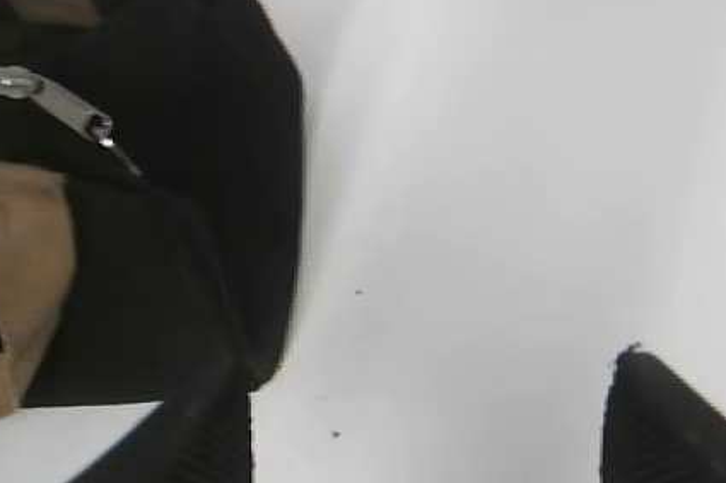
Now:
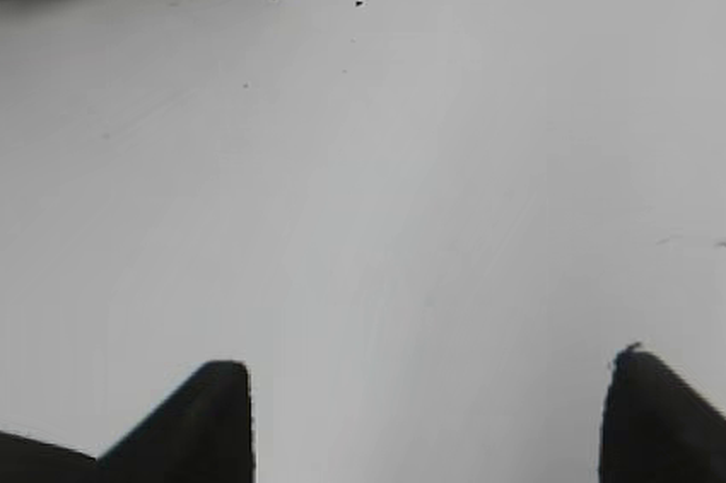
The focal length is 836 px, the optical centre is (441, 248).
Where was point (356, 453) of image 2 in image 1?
out of view
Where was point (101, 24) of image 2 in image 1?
[69, 433]
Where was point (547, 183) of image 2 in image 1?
out of view
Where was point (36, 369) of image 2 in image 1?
out of view
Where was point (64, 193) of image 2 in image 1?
out of view
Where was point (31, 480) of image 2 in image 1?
out of view
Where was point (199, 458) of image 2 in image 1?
on the gripper
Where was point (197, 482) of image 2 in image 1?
on the gripper
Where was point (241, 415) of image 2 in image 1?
on the gripper
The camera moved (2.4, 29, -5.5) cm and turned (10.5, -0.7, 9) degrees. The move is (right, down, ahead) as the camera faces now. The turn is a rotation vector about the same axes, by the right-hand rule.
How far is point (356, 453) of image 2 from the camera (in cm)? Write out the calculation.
Same point in image 1: out of view, so can't triangulate
Depth by eye ≈ 35.0 cm
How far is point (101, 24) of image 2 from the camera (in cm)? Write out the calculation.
Same point in image 1: (69, 433)
Lens distortion: small
Corrected for the turn = (69, 433) rotated by (-10.5, 0.7, -9) degrees = (105, 661)
Parallax in y = 661 − 24 = 637 px
Pixels from centre = 661 − 248 = 413 px
Depth = (focal length × move down − pixels from centre × move ahead) / parallax = (836 × 29 − 413 × (-5.5)) / 637 = (24244 − (-2271.5)) / 637 = 26515.5 / 637 = 41.6 cm
